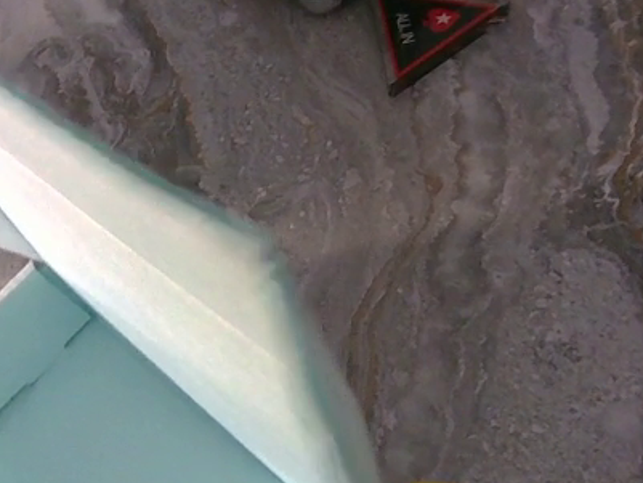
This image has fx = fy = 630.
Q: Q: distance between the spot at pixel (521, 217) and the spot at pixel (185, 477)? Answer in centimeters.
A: About 15.8 cm.
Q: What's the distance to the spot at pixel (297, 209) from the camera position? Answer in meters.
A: The depth is 0.264 m.
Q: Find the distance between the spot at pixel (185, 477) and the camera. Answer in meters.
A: It's about 0.214 m away.
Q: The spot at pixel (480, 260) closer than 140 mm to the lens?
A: No.
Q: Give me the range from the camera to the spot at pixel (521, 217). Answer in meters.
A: That's 0.243 m.
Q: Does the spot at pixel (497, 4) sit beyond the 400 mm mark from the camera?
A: No.
